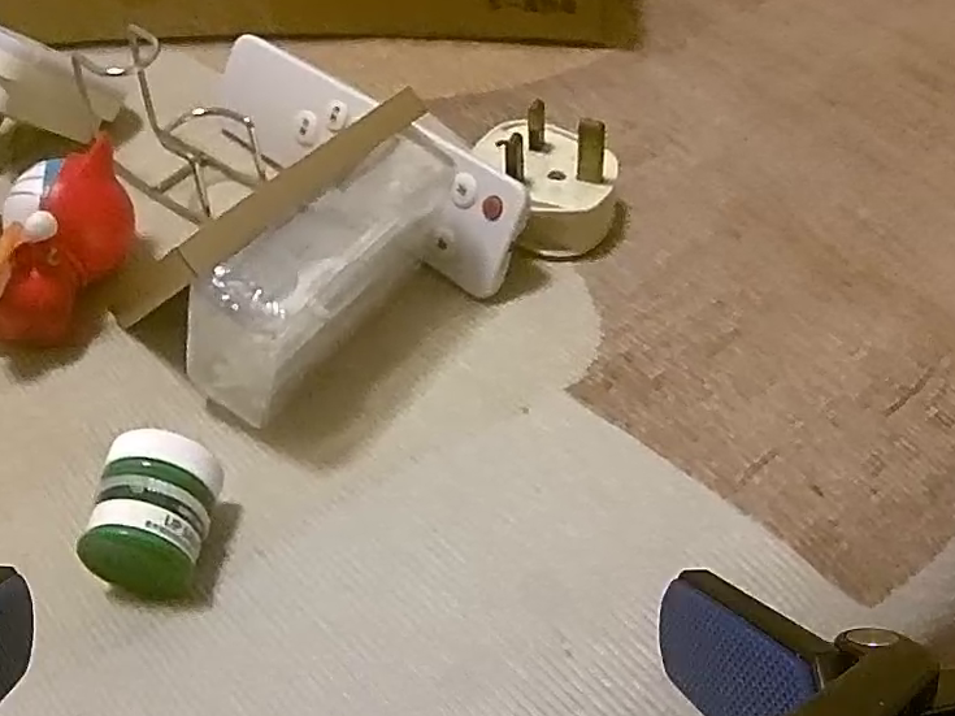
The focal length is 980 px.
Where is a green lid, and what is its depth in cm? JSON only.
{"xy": [142, 562], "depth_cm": 22.9}
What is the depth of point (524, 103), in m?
0.366
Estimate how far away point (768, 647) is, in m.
0.098
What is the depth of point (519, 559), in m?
0.234
